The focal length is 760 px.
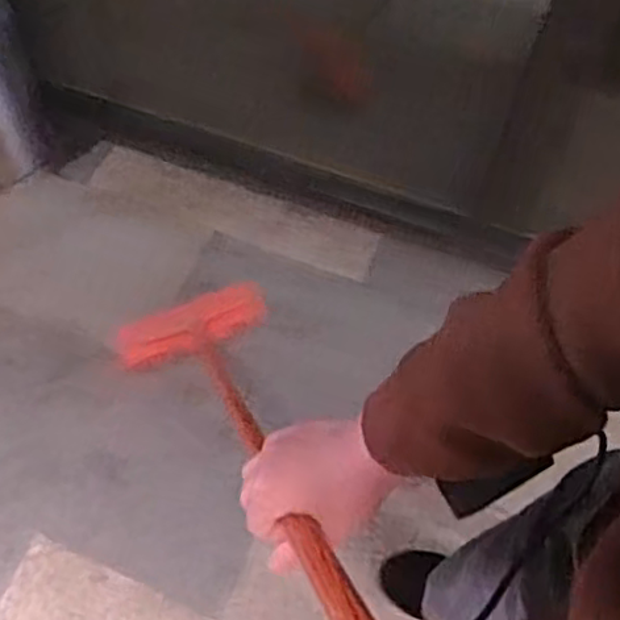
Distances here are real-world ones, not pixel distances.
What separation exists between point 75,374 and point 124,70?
58.6cm

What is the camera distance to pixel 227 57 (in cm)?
140.3

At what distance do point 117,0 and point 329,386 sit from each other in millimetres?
808

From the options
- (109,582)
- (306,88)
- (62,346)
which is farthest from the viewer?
(306,88)

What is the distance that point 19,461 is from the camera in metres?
1.207

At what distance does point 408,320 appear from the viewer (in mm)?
1322

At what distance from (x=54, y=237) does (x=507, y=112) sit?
2.823ft

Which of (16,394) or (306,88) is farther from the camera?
(306,88)

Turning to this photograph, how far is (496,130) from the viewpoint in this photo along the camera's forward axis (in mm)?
1374

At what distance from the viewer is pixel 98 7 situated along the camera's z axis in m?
1.350

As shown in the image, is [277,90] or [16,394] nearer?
[16,394]

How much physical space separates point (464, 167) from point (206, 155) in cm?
50.1

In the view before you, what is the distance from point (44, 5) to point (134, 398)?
0.743 metres

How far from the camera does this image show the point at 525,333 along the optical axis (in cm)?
39.7

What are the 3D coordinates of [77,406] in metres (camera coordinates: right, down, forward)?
(-0.377, 0.150, 1.248)

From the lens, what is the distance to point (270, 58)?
1402 mm

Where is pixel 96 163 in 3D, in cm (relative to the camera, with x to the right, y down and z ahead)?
(-43.1, -29.6, 148.8)

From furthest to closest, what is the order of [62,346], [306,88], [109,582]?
[306,88]
[62,346]
[109,582]

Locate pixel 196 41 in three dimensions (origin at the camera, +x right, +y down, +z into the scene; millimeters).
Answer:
(-219, -519, 1396)

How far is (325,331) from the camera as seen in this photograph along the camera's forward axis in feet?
4.321

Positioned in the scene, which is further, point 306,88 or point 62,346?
point 306,88

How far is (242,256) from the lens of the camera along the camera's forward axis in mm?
1380

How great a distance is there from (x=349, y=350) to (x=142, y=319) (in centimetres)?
35.5
